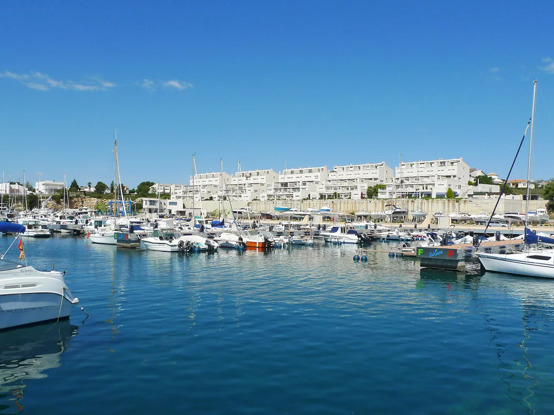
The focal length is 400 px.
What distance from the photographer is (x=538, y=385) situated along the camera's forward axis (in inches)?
470

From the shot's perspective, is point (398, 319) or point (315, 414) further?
point (398, 319)

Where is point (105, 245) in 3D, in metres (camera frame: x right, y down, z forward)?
(-24.45, 5.46, 57.09)

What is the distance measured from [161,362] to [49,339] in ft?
18.1

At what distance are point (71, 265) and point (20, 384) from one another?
28.1 meters

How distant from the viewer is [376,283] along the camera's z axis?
2931cm

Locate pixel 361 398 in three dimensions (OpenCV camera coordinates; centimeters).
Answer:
(231, 522, 1095)

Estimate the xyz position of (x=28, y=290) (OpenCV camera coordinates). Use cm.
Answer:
(-998, 333, 1606)

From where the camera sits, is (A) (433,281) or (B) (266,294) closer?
(B) (266,294)

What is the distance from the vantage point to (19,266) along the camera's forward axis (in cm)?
1745

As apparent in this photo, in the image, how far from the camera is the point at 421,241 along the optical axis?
198ft

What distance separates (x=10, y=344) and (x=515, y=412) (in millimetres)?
16764

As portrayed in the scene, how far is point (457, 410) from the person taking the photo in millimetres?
10320

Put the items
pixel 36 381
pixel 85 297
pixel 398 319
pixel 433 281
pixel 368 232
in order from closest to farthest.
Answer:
pixel 36 381, pixel 398 319, pixel 85 297, pixel 433 281, pixel 368 232

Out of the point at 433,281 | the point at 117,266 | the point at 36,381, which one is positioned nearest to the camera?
the point at 36,381

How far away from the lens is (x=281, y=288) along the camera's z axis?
88.7ft

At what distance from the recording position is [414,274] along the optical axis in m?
34.0

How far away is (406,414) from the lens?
32.9 feet

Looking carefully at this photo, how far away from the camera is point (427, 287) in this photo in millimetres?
28219

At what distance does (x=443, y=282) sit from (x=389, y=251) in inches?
719

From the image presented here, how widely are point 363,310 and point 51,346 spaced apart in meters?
14.2

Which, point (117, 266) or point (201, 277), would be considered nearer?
point (201, 277)

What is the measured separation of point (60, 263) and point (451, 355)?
3648 centimetres
